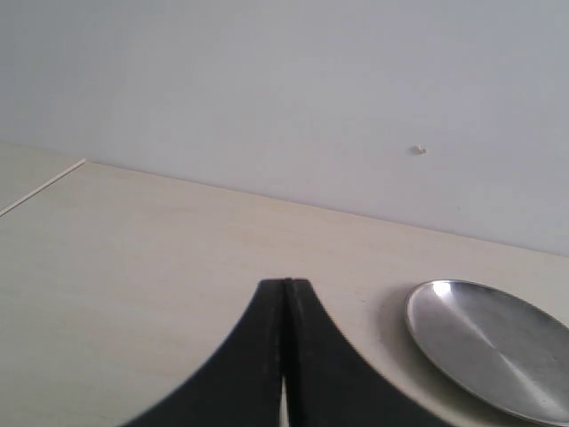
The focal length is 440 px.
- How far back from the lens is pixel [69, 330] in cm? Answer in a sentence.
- It's roughly 39.0 cm from the lens.
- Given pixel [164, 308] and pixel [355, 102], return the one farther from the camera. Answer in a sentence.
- Pixel [355, 102] is further away.
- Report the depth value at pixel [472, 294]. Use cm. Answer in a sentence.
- That's 52.4 cm.
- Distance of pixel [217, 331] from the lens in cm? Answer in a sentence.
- That's 41.9 cm.
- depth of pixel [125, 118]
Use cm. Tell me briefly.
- Around 68.8 cm.
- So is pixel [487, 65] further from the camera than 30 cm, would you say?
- yes
